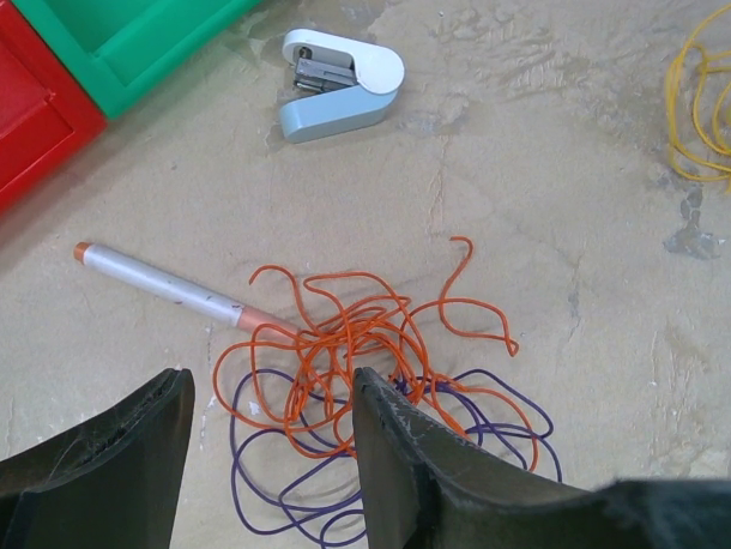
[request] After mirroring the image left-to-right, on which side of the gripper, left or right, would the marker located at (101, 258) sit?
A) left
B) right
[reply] B
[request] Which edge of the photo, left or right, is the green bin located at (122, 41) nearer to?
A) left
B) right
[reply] A
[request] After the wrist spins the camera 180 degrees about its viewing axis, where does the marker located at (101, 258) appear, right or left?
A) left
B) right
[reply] B
